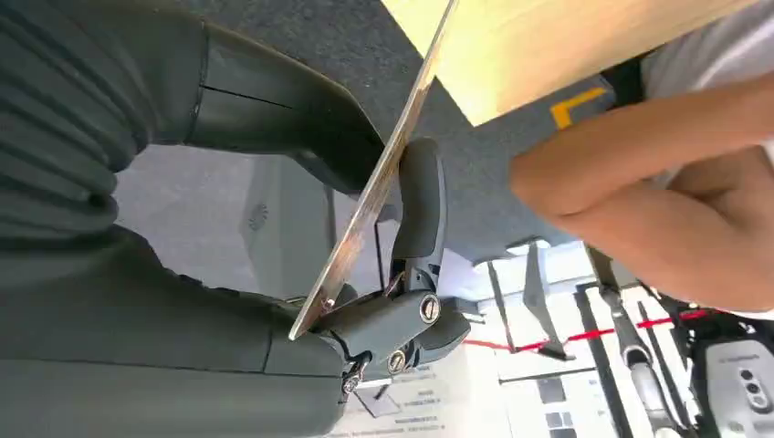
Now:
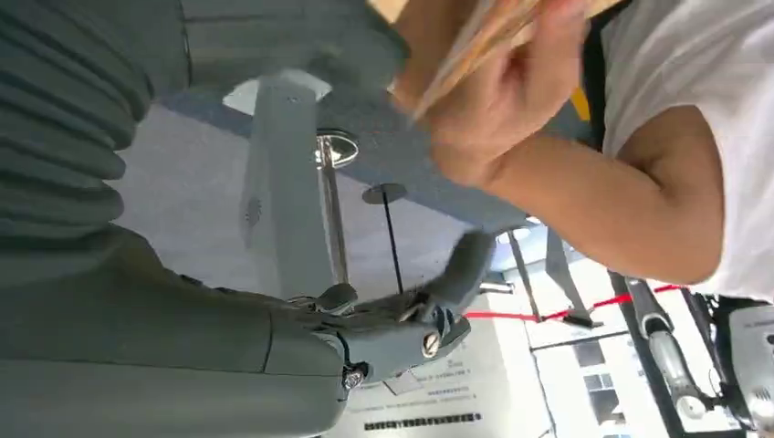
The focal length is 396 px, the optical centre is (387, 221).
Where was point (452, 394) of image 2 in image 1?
[420, 423]
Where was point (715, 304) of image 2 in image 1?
[691, 339]
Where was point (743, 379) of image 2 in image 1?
[718, 412]
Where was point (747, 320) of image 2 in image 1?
[722, 356]
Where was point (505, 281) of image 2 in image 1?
[478, 311]
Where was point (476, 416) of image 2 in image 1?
out of view
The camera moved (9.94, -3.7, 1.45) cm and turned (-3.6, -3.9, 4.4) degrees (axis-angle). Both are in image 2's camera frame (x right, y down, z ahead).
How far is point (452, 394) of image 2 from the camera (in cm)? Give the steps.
Match in image 1: (420, 423)
Lens distortion: small
Without the rotation = (420, 423) rotated by (3.6, 3.9, -4.4) degrees = (460, 390)
Disparity in x = 460 - 452 = 8 px, too small to triangulate
Depth ≈ 506.8 cm
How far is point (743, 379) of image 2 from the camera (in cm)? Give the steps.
Match in image 1: (718, 412)
Lens distortion: small
Without the rotation = (718, 412) rotated by (3.6, 3.9, -4.4) degrees = (770, 365)
Disparity in x = 770 - 743 = 27 px
Pixels from centre = 770 - 387 = 383 px
Depth = (focal length * move right - pixels from centre * move ahead) / disparity = (396 * 9.94 - 383 * 1.45) / 27 = (3936.24 - 555.35) / 27 = 3380.89 / 27 = 125.2 cm
